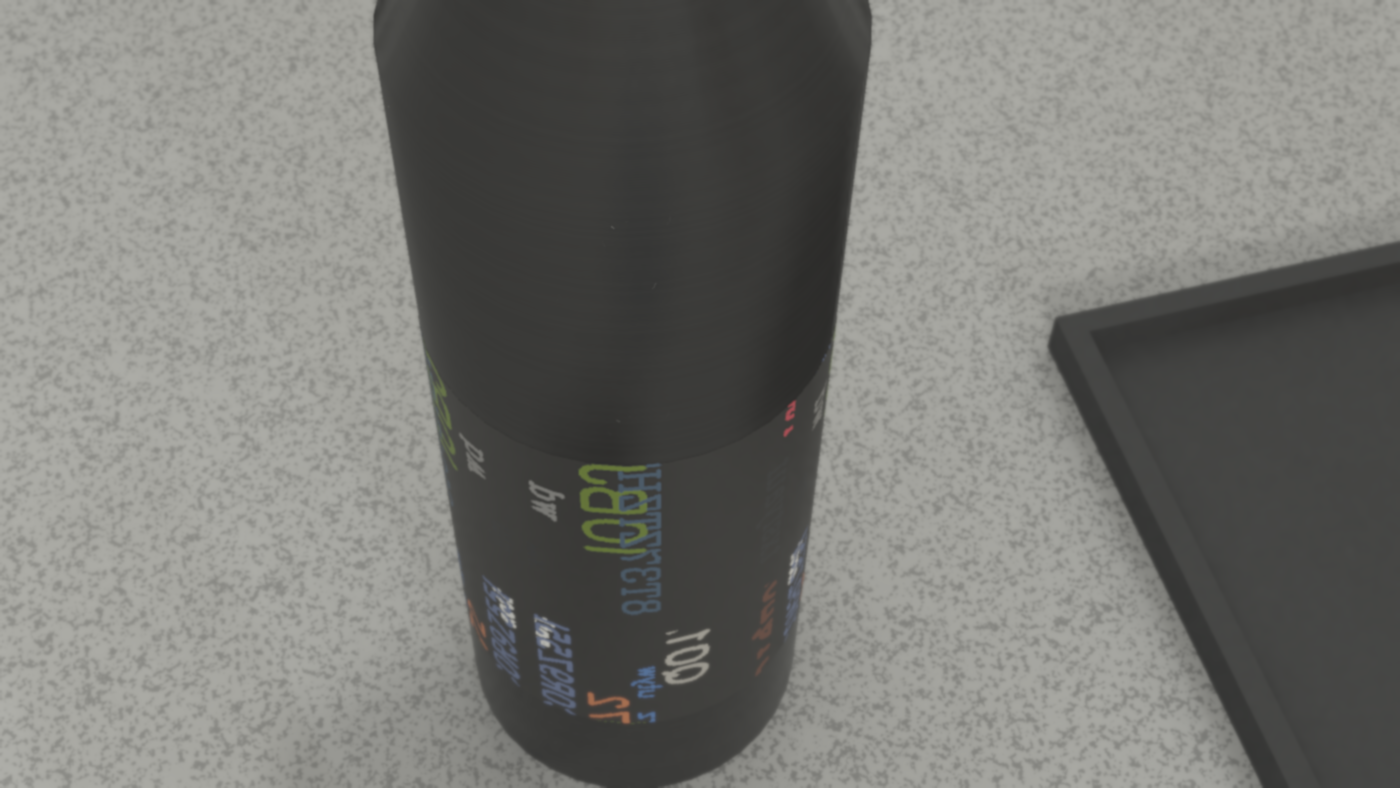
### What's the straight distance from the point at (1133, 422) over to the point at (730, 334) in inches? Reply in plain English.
That's roughly 9.4 in.

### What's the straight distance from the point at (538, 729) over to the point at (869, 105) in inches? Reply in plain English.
That's roughly 10.4 in.

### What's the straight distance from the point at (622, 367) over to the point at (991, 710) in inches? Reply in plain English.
That's roughly 8.4 in.

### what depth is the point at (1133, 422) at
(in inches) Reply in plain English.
It's roughly 21.6 in from the lens.

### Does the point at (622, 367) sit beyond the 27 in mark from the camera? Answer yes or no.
No

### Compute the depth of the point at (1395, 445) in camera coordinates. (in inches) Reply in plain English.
It's roughly 22.1 in from the lens.

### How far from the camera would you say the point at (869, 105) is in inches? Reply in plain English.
25.3 in from the camera.

